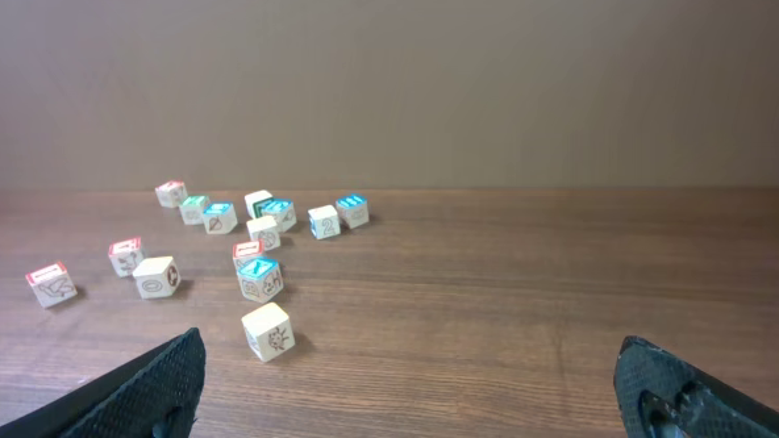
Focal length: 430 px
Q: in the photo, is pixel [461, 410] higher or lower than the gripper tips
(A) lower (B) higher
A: (A) lower
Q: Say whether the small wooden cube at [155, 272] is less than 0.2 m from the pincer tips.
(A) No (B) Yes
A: (A) No
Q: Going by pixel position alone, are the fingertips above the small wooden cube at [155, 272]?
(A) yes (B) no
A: (B) no
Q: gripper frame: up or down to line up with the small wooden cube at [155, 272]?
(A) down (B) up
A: (A) down
